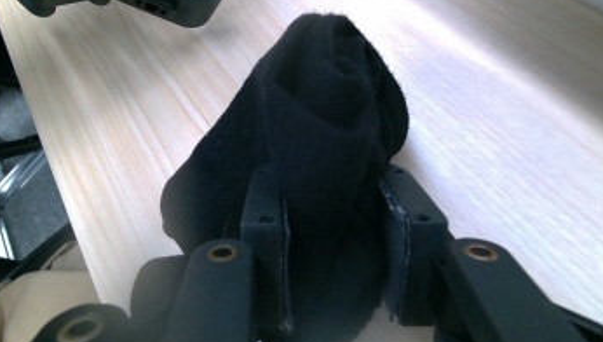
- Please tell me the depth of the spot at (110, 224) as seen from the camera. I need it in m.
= 0.179
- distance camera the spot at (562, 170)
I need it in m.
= 0.114
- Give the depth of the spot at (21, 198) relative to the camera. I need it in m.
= 1.235
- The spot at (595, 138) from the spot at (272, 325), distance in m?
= 0.108
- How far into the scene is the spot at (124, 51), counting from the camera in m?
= 0.211
